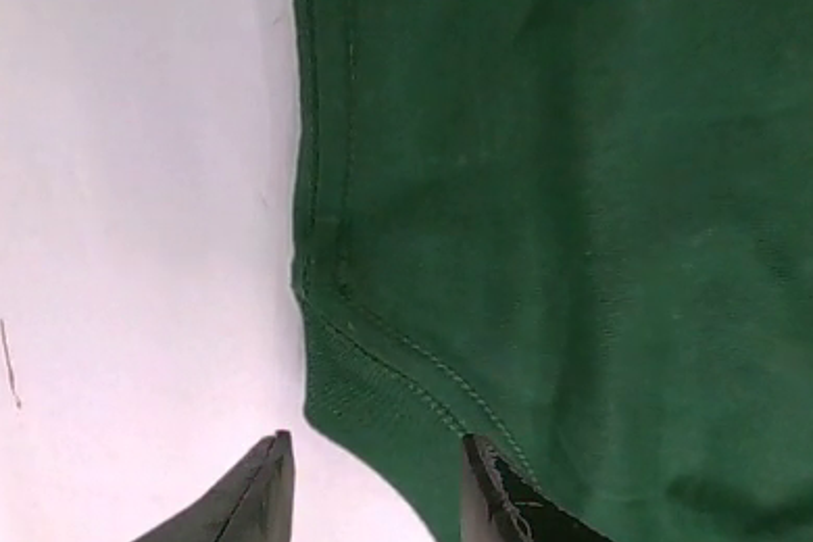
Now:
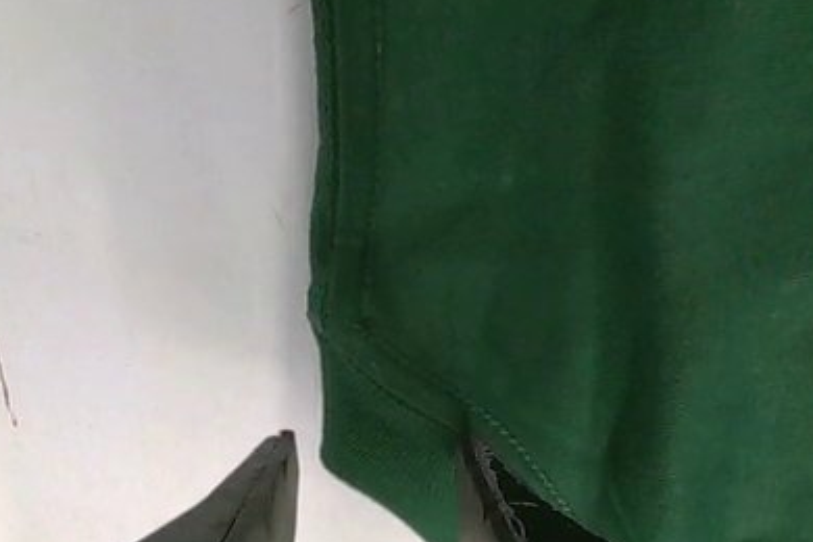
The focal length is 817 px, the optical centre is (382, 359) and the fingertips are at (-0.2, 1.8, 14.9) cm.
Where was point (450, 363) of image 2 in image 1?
[417, 323]
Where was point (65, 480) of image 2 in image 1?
[66, 458]
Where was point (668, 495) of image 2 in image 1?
[605, 427]
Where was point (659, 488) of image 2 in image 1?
[598, 422]
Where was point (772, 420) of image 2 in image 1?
[691, 360]
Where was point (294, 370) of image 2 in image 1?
[278, 333]
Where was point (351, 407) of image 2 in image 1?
[330, 365]
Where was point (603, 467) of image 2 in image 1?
[552, 413]
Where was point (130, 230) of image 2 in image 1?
[128, 213]
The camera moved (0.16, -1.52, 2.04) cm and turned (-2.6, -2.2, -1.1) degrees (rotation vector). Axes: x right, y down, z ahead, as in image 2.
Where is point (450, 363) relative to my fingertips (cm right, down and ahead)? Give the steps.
Match in image 1: (417, 323)
Lens distortion: small
Corrected for the turn = (417, 323) rotated by (2.6, 2.2, 1.1) degrees = (450, 287)
Shift in y = 287 - 363 = -76 px
Pixels from centre = 287 - 359 = -72 px
Depth = (focal length * move down - pixels from centre * move ahead) / shift = (817 * (-1.52) - (-72) * 2.04) / (-76) = (-1241.84 - (-146.88)) / (-76) = -1094.96 / (-76) = 14.4 cm
Right of the camera = (x - centre x) * depth / focal length = (450 - 382) * 14.4 / 817 = 1.2 cm
Down from the camera = (y - centre y) * depth / focal length = (363 - 359) * 14.4 / 817 = 0.1 cm
Offset = (right, down, depth) - fingertips = (1.2, 0.1, 14.4) - (-0.2, 1.8, 14.9) = (1.4, -1.7, -0.5) cm
Between the fingers? maybe
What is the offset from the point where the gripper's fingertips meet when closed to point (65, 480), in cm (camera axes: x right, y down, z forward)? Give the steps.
Match in image 1: (66, 458)
Lens distortion: small
Corrected for the turn = (66, 458) rotated by (2.6, 2.2, 1.1) degrees = (101, 414)
Shift in y = 414 - 480 = -66 px
Pixels from centre = 414 - 359 = 55 px
Depth = (focal length * move down - pixels from centre * move ahead) / shift = (817 * (-1.52) - 55 * 2.04) / (-66) = (-1241.84 - 112.2) / (-66) = -1354.04 / (-66) = 20.5 cm
Right of the camera = (x - centre x) * depth / focal length = (65 - 382) * 20.5 / 817 = -8.0 cm
Down from the camera = (y - centre y) * depth / focal length = (480 - 359) * 20.5 / 817 = 3.0 cm
Offset = (right, down, depth) - fingertips = (-8.0, 3.0, 20.5) - (-0.2, 1.8, 14.9) = (-7.8, 1.2, 5.6) cm
Between the fingers? no
